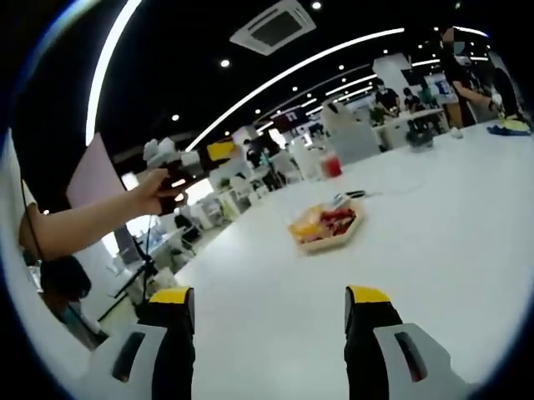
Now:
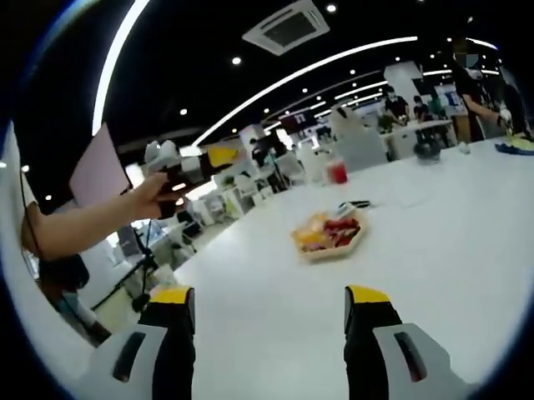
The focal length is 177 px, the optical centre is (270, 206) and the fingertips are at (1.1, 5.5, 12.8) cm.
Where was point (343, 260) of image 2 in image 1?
[340, 249]
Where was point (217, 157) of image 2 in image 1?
[215, 152]
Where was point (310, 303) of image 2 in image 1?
[310, 294]
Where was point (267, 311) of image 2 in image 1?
[267, 305]
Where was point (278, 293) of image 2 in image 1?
[277, 287]
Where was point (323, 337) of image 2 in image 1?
[322, 332]
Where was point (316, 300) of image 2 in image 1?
[316, 290]
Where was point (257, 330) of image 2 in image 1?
[258, 326]
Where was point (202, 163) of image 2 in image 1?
[201, 157]
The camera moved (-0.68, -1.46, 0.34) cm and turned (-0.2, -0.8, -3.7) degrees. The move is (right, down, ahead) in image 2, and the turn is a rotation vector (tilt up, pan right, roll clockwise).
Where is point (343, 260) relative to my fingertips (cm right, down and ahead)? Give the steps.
In image 1: (340, 249)
Lens distortion: small
Without the rotation = (340, 249) rotated by (0.2, 0.8, 3.7) degrees = (340, 253)
Parallax in y = 253 - 260 = -7 px, too small to triangulate
Depth by eye ~ 34.3 cm
Right of the camera ~ 15.6 cm
Down from the camera ~ 11.4 cm
From the fingertips = (right, down, depth) - fingertips = (15.6, 11.4, 34.3) - (1.1, 5.5, 12.8) = (14.5, 5.9, 21.5) cm
If I closed now, would that point be between the fingertips? no
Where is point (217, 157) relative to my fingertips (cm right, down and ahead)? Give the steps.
In image 1: (215, 152)
Lens distortion: small
Without the rotation = (215, 152) rotated by (0.2, 0.8, 3.7) degrees = (221, 148)
Parallax in y = 148 - 157 = -9 px, too small to triangulate
Depth by eye ~ 28.7 cm
Right of the camera ~ -9.1 cm
Down from the camera ~ -8.4 cm
From the fingertips = (right, down, depth) - fingertips = (-9.1, -8.4, 28.7) - (1.1, 5.5, 12.8) = (-10.2, -13.9, 15.9) cm
If I closed now, would that point be between the fingertips? no
